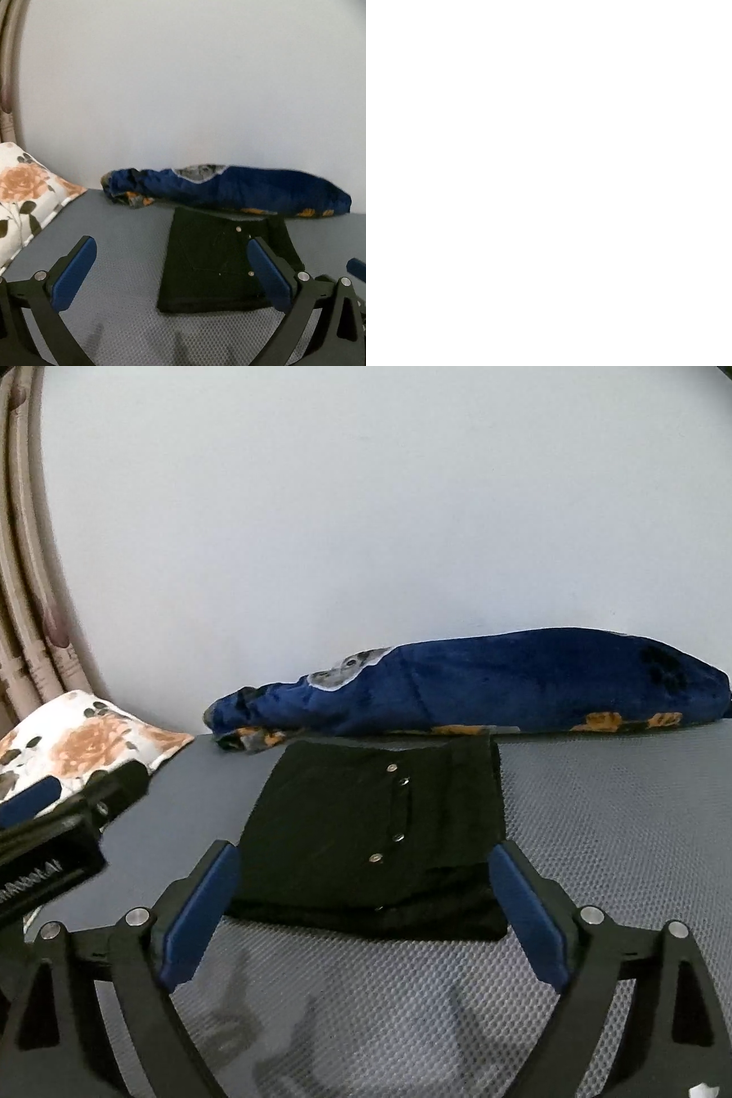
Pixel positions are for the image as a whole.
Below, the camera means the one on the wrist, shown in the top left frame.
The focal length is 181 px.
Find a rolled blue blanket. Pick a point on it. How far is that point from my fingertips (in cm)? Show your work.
Where the fingertips would meet: at (170, 233), depth ≈ 13.1 cm
Rolled blue blanket: at (243, 188), depth ≈ 44.2 cm
Forward = object depth - fingertip depth = 44.2 - 13.1 = 31.1 cm
Right of the fingertips ≈ 18.9 cm
Down from the fingertips ≈ -2.7 cm
Straight-line distance = √(forward² + right² + down²) = √(31.1² + 18.9² + (-2.7)²) = 36.5 cm
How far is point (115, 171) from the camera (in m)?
0.53
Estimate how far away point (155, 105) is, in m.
0.48
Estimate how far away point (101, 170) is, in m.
0.61
